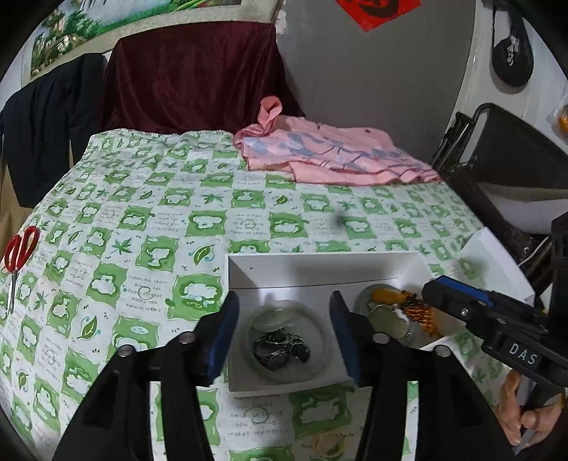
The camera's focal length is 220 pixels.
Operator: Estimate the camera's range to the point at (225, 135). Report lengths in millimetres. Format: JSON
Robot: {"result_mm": 420}
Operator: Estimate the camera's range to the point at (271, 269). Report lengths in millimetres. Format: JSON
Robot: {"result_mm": 171}
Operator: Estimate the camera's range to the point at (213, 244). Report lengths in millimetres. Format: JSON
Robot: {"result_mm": 212}
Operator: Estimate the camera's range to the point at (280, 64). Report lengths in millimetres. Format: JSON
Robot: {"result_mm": 468}
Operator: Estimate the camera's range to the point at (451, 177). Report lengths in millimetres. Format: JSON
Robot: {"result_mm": 585}
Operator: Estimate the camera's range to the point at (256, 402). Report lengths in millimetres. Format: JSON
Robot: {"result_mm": 118}
